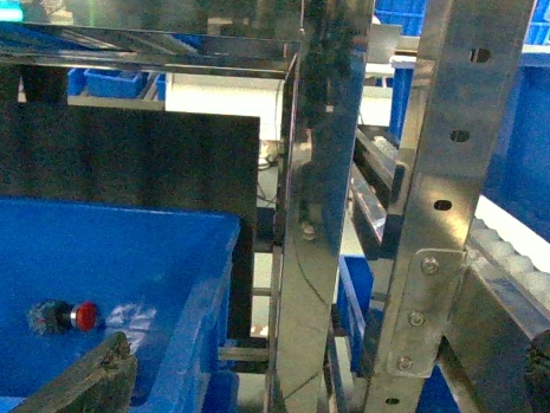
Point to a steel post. 309,245
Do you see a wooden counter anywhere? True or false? False
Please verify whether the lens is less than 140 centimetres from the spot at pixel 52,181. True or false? True
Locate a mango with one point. I can't tell, because I don't see any mango.
